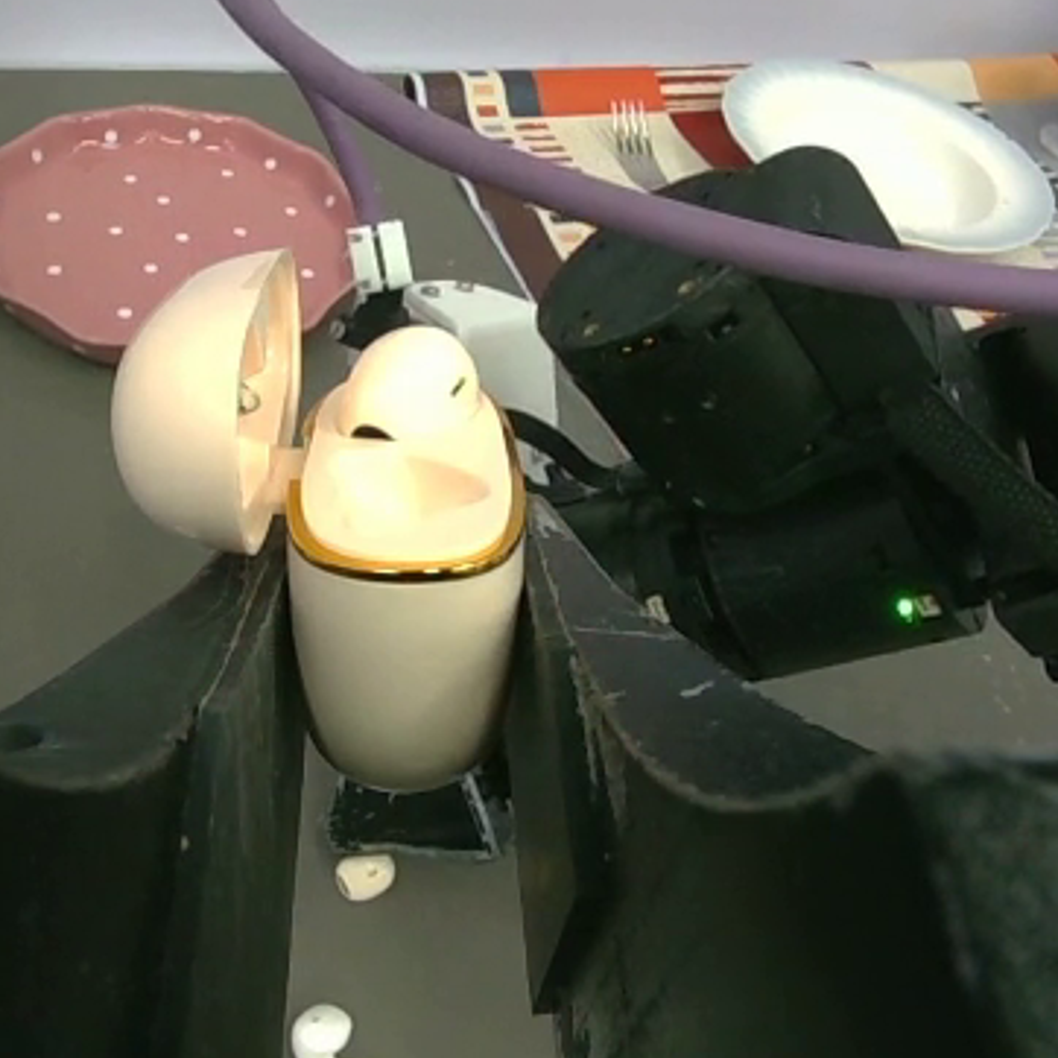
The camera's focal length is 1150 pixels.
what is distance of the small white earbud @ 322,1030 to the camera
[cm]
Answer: Estimated at 32 cm.
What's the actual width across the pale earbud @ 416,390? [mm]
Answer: It's about 14 mm across.
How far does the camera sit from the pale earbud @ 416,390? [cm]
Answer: I'd say 12 cm.
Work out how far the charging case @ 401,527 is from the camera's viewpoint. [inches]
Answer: Roughly 4 in.
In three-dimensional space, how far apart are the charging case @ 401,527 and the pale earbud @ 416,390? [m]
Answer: 0.02 m
